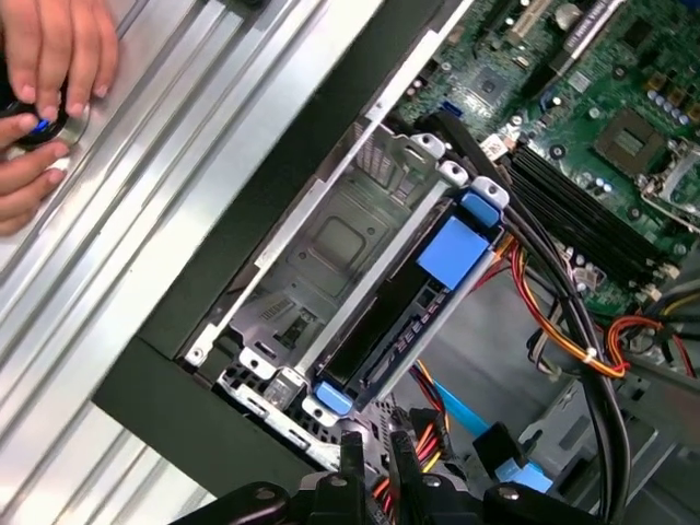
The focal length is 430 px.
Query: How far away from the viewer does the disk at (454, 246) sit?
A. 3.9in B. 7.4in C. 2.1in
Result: B
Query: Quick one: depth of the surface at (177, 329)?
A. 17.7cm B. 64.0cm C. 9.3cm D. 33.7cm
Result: A
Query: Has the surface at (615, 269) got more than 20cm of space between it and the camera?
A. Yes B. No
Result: A
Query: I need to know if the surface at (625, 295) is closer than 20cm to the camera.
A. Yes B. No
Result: B
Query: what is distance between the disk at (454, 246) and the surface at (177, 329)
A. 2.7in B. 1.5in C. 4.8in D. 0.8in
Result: C
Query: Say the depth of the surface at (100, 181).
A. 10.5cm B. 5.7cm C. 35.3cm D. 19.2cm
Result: C
